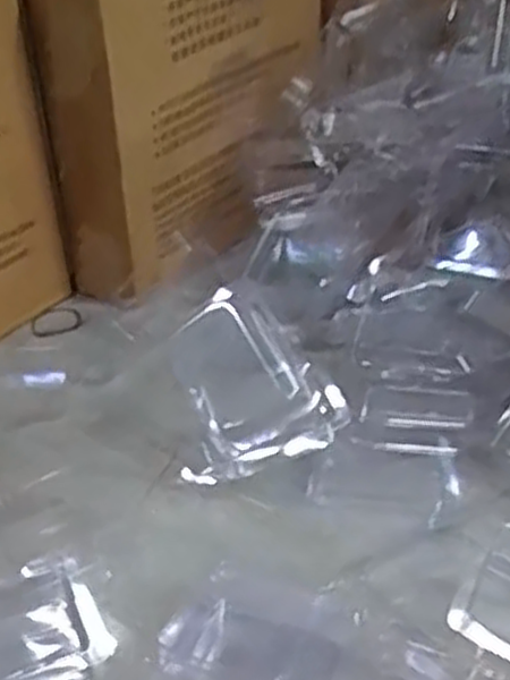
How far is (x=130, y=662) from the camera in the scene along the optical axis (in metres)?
0.42

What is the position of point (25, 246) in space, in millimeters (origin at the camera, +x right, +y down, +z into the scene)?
(-180, -73, 681)

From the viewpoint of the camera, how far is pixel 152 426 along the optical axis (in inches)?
23.39

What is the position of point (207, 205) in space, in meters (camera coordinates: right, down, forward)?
(-0.041, -0.113, 0.751)

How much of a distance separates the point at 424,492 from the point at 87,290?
0.35m

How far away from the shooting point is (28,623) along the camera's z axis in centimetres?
44.3

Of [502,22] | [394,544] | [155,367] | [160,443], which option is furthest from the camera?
[502,22]

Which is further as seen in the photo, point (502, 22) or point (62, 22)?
point (502, 22)

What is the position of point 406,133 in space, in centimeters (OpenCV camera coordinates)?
(11.6, -16.1, 71.6)

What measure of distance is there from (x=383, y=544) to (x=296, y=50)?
47.7 centimetres

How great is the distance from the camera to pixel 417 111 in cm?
71.9

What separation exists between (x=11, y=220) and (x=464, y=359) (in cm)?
34.3

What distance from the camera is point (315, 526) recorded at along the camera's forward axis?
50.6 cm

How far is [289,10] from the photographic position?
775mm

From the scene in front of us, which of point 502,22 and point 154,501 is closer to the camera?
point 154,501

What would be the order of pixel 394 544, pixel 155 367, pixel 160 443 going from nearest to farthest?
pixel 394 544 < pixel 160 443 < pixel 155 367

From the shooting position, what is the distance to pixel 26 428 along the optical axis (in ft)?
1.94

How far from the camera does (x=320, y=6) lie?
31.13 inches

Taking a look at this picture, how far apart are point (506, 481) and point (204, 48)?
392 mm

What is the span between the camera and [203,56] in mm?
692

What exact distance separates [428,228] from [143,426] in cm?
24.6

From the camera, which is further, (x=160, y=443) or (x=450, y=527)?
(x=160, y=443)

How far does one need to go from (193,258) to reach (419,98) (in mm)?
220
